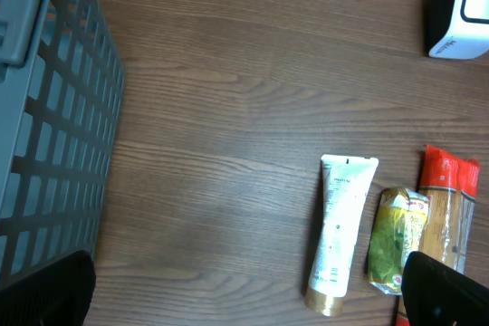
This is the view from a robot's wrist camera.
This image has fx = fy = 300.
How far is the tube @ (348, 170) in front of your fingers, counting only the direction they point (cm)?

28.2

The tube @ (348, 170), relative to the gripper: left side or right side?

right

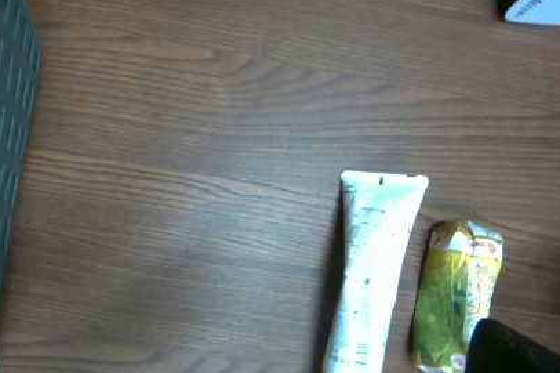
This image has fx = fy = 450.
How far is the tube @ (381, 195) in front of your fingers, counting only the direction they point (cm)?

28.5

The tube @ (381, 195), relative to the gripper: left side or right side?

right

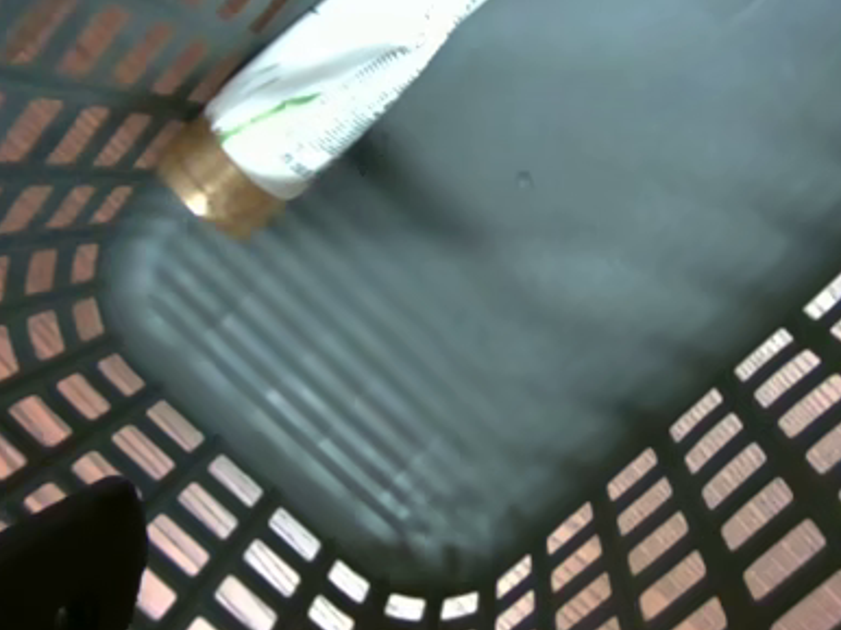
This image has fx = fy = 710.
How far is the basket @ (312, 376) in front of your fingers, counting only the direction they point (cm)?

19.6

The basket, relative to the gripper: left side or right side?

left

